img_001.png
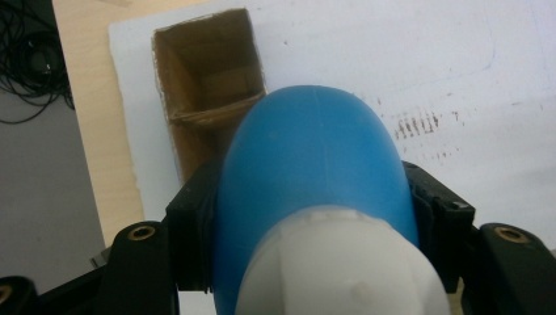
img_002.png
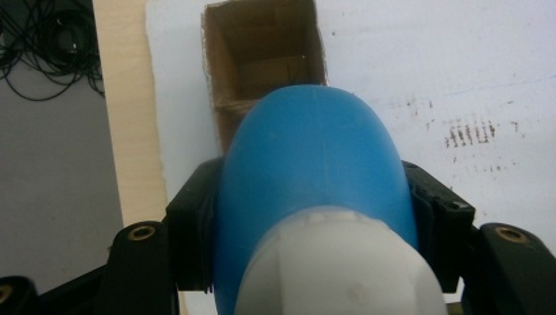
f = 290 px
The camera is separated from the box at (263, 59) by 16.2 inches.
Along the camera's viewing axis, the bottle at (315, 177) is 3.0 inches out.
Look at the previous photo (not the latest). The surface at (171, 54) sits 12.9 inches from the camera.
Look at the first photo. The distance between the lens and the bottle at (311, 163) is 3.0 inches.
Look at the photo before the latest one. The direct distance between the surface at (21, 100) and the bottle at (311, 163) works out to 59.8 inches.
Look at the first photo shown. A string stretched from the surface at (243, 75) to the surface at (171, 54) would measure 5.4 inches.
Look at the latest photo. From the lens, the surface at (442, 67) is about 16.1 inches away.
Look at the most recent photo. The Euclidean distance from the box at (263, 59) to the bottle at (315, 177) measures 14.5 inches.
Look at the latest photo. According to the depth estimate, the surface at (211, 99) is 10.1 inches from the camera.
